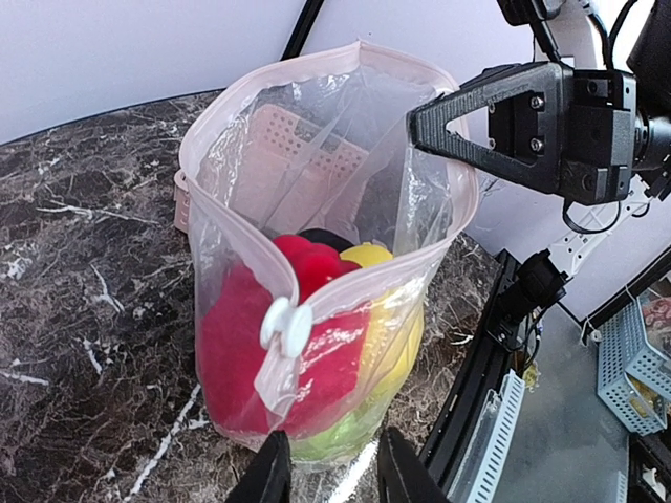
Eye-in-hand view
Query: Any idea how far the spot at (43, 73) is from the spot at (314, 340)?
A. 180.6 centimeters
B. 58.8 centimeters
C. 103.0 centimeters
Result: B. 58.8 centimeters
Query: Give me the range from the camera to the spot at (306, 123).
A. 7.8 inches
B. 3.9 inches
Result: A. 7.8 inches
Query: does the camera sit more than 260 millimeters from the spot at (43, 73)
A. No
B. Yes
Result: B. Yes
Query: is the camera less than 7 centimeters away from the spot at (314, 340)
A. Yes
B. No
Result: B. No
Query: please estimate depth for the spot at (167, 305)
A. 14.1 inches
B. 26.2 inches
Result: A. 14.1 inches
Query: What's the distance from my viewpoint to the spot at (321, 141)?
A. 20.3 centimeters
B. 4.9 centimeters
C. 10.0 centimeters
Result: A. 20.3 centimeters
